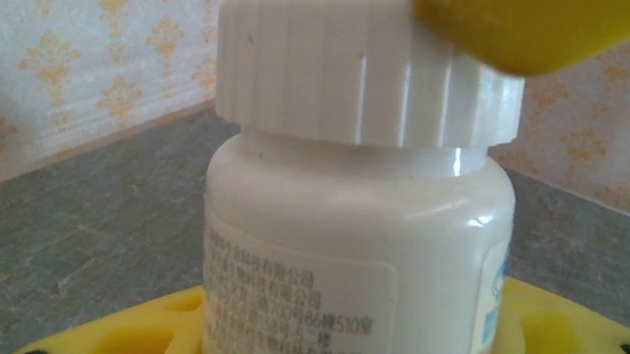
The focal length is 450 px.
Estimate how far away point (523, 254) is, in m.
0.445
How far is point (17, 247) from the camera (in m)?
0.347
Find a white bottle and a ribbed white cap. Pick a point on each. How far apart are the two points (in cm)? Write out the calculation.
White bottle: at (358, 202), depth ≈ 4.9 cm
Ribbed white cap: at (323, 63), depth ≈ 4.6 cm
Difference across the image ≈ 1.5 cm
Depth difference = 4.9 - 4.6 = 0.3 cm
Distance = √(difference across the image² + depth difference²) = √(1.5² + 0.3²) = 1.5 cm
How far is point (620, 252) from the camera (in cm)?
47.5
